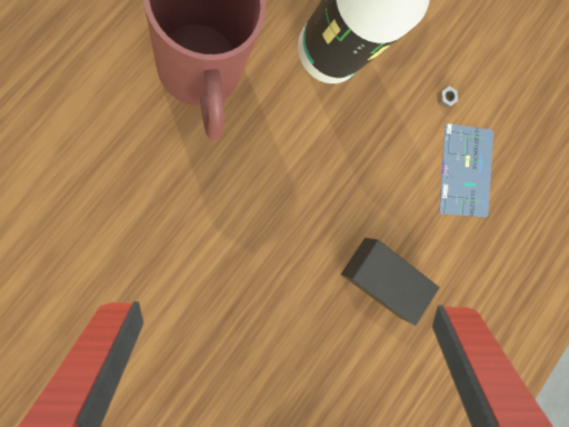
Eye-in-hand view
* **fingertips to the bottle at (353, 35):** right 42 mm, up 29 mm, forward 228 mm
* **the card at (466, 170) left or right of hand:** right
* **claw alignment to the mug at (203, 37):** left 70 mm, up 20 mm
